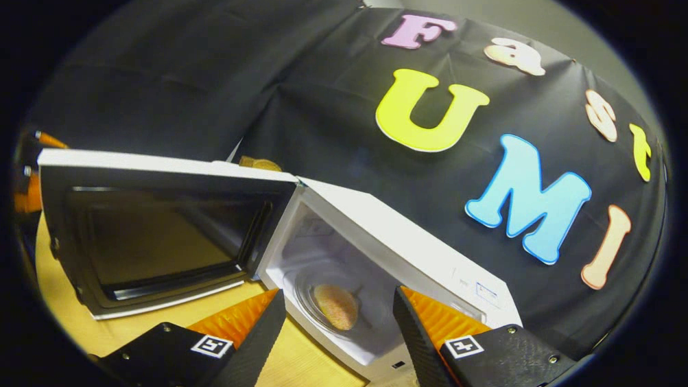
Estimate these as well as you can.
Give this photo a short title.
Gripper facing an open microwave
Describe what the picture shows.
A gripper with orange fingers points at an open white microwave with a brown, bread-like item inside, in front of a black cloth with colourful letters on it.
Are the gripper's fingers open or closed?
The gripper is open.
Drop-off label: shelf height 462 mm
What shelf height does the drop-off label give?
The label gives a shelf height of 462 mm.
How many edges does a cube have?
A cube has 12 edges.
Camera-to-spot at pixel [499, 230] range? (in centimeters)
around 47 centimetres
